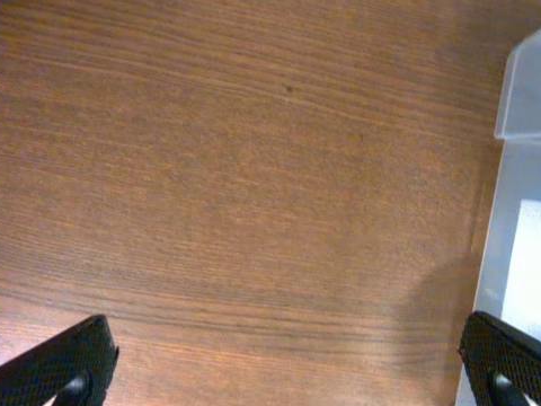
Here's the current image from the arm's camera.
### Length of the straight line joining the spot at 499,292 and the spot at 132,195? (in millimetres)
274

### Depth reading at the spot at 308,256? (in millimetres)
258

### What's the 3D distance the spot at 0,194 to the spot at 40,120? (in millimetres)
56

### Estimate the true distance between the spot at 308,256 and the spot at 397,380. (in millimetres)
116

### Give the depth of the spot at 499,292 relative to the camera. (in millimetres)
262

